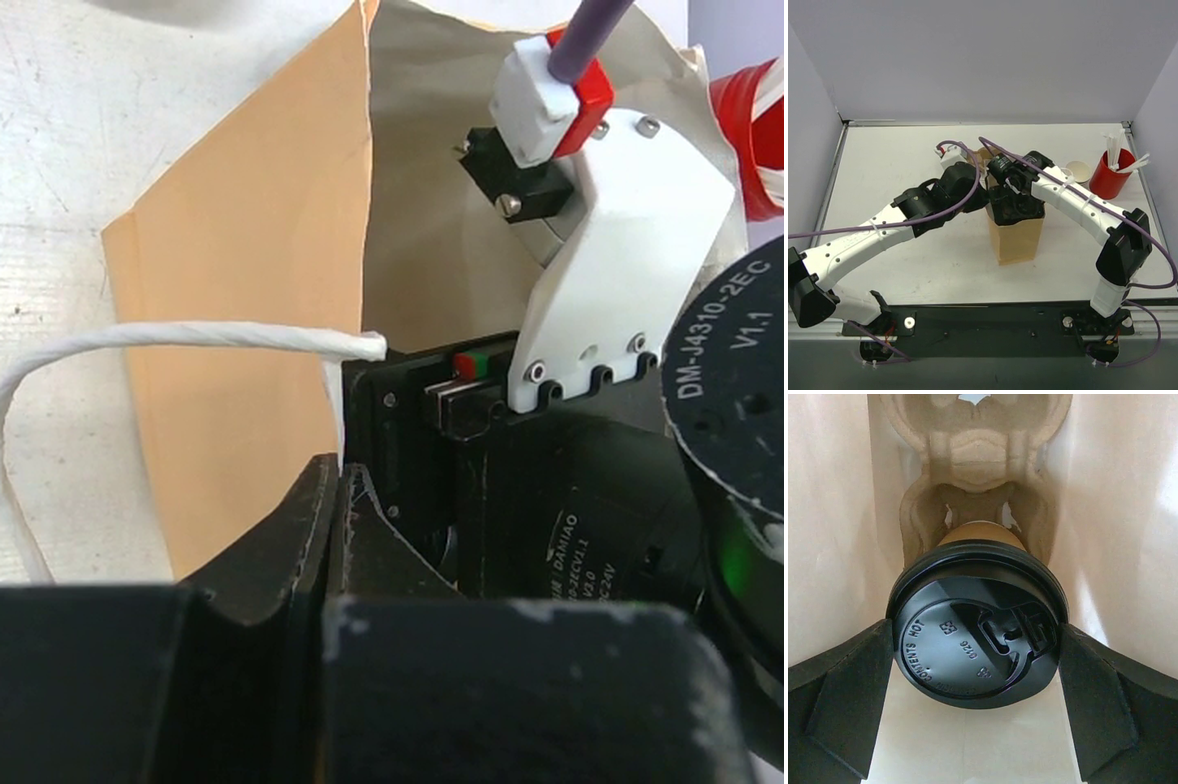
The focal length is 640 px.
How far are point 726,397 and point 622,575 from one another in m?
0.069

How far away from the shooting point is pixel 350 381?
0.496ft

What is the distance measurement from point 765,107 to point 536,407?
43.1cm

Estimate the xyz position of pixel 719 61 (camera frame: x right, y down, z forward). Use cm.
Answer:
(33.8, -34.2, 67.7)

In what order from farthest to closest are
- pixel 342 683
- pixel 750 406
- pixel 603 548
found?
pixel 603 548 → pixel 750 406 → pixel 342 683

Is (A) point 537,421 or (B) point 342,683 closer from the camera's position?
(B) point 342,683

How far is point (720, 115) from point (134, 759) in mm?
512

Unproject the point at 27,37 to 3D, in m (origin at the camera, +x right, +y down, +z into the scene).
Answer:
(-0.183, -0.179, 0.313)

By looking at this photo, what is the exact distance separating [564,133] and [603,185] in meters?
0.014

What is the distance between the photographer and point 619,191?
0.461ft

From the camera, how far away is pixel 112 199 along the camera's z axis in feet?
1.113

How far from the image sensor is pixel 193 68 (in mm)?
363

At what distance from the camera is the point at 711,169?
16.0 cm

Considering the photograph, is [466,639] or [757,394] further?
[757,394]

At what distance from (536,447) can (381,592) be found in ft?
0.318

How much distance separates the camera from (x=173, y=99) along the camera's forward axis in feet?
1.169

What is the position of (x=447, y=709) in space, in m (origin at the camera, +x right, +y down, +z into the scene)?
(0.003, 0.015, 0.030)

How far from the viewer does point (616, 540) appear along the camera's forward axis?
144mm

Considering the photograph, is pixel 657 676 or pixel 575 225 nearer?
pixel 657 676

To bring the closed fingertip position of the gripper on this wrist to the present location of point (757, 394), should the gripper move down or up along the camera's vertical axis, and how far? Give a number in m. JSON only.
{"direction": "up", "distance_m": 0.019}

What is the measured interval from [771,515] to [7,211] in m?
0.350

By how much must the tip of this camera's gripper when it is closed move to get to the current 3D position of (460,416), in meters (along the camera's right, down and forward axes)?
(0.029, -0.013, 0.004)

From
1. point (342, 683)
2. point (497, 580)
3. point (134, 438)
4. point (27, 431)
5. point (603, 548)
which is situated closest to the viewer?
point (342, 683)

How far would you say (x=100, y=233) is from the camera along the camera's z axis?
0.336m

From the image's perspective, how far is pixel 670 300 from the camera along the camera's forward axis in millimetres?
170

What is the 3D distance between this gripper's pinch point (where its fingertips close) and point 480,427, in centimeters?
3.5

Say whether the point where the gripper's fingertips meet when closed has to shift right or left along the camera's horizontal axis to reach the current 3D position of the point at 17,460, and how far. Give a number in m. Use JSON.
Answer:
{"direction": "left", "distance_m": 0.178}
